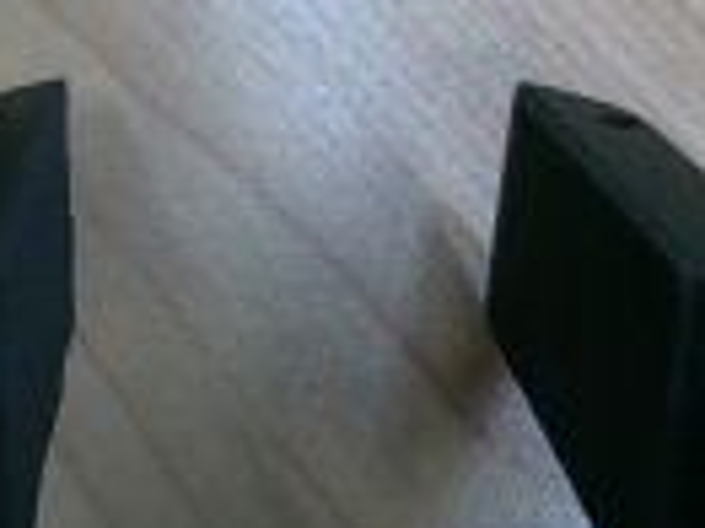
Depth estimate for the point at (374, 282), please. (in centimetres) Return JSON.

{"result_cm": 11.6}

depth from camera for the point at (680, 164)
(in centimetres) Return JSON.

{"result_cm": 8.6}

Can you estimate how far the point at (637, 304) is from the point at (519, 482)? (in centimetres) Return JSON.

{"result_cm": 4.0}

